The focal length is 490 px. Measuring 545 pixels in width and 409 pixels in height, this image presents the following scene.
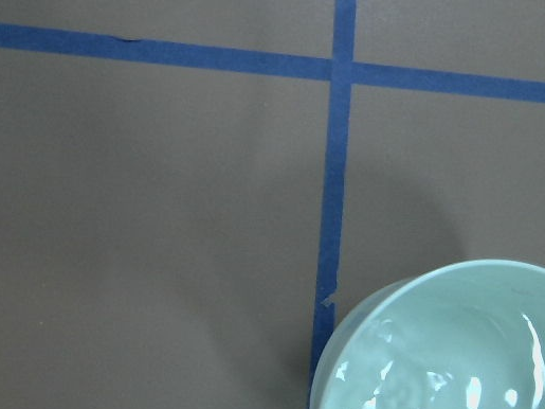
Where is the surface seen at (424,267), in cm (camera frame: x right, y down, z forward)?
(7.2, 3.0, 23.1)

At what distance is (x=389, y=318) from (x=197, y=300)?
0.276ft

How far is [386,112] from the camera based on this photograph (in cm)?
22.5

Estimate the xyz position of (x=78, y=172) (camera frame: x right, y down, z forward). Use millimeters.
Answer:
(-83, -14, 211)

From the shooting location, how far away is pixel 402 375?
215 mm

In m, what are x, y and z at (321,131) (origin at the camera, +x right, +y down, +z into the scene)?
(0.022, -0.033, 0.222)

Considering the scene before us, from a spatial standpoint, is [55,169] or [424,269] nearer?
[55,169]

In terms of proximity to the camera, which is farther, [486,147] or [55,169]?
[486,147]

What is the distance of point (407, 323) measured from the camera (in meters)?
0.213

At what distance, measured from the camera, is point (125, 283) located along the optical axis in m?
0.216

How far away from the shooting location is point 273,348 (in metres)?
0.223

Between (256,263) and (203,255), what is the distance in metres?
0.024

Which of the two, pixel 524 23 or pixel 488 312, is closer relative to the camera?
pixel 488 312

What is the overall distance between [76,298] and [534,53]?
24.0 centimetres

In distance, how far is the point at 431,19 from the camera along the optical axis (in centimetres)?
22.6

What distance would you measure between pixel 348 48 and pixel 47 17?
131mm

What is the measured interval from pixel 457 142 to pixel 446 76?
0.031 meters

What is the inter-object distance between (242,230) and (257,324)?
4.3 cm

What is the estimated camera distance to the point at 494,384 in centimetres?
21.7

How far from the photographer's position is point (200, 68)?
0.215m

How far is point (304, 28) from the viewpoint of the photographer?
21.9cm
